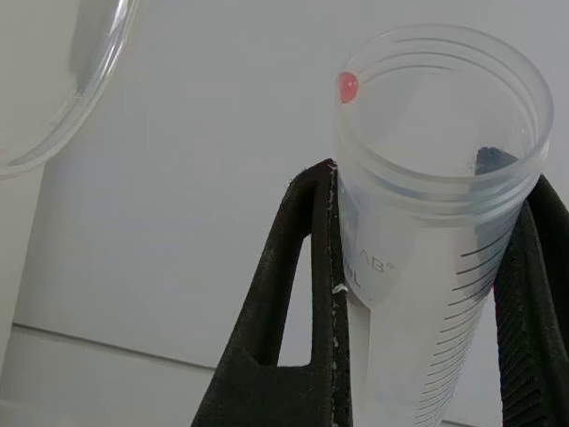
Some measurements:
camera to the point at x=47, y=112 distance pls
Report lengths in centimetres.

approx. 34.5 centimetres

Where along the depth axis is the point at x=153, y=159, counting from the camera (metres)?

approx. 0.373 metres

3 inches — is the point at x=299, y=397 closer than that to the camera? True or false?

false

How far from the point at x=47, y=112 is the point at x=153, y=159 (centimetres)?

approx. 6.1 centimetres

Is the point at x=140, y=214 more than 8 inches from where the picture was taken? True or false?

true

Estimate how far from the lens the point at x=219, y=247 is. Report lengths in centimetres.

approx. 37.8 centimetres

